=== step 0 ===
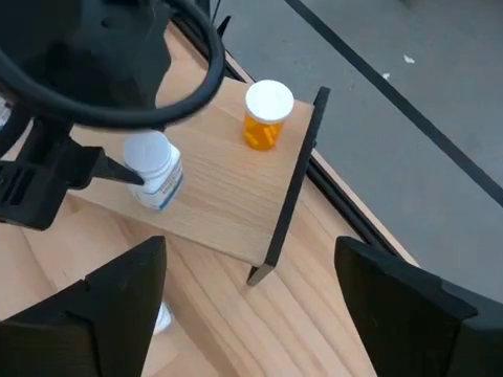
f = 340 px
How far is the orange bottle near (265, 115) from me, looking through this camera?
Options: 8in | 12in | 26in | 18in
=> 12in
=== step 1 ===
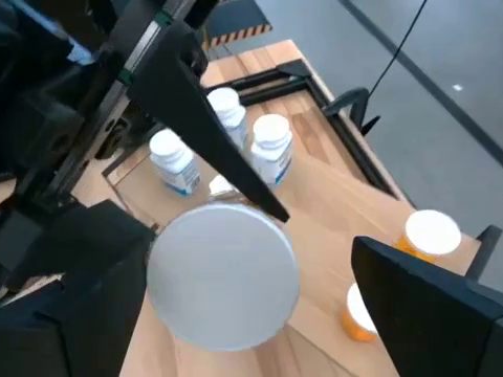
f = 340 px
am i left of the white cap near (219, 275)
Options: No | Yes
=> No
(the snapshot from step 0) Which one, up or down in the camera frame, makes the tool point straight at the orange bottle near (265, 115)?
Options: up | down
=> up
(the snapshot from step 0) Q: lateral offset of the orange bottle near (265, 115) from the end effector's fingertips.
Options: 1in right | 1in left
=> 1in right
